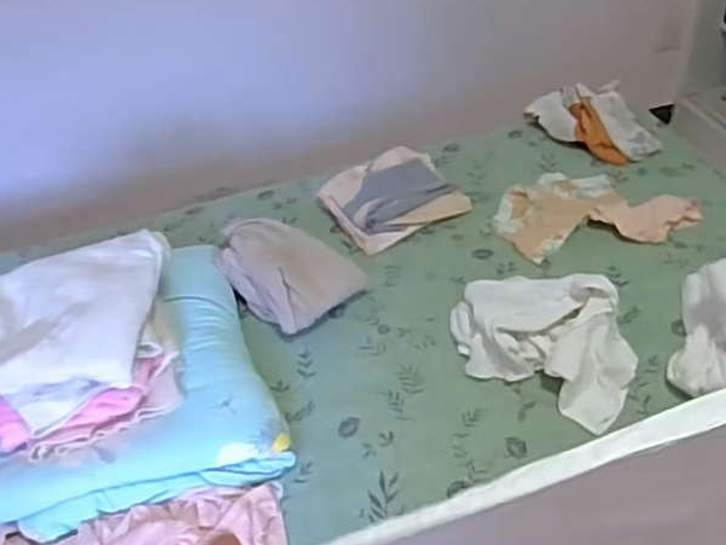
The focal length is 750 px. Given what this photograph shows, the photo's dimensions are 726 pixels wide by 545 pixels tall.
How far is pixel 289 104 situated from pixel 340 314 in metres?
1.030

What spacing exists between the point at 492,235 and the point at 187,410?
2.188ft

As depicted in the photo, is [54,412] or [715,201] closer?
[54,412]

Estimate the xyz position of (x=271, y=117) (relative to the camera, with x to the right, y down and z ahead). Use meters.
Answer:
(-0.266, -0.451, 2.209)

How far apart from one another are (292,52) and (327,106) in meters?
0.181

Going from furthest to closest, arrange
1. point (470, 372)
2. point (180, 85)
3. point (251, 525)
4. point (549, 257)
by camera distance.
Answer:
point (180, 85)
point (549, 257)
point (470, 372)
point (251, 525)

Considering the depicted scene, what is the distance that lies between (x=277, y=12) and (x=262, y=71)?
169 mm

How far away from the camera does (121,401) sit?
1.094m

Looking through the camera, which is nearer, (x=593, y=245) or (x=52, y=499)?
(x=52, y=499)

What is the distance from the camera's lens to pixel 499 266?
4.631 ft

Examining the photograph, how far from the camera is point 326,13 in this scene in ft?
7.030

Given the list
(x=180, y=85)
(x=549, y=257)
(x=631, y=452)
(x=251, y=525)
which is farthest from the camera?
(x=180, y=85)

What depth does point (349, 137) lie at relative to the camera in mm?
2215

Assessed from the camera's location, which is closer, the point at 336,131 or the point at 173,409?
the point at 173,409

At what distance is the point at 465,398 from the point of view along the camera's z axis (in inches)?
47.09

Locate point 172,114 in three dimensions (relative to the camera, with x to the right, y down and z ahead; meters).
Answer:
(-0.542, -0.451, 2.174)

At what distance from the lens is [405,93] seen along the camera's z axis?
7.134 feet

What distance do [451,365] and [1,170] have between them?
1.462 metres

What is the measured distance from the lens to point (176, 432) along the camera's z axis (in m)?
1.123

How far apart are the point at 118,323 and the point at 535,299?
65.4 centimetres

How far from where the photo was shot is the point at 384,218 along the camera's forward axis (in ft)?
4.849

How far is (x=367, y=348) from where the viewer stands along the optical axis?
1.302 metres

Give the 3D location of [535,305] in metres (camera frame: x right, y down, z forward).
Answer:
(0.288, 0.054, 1.243)
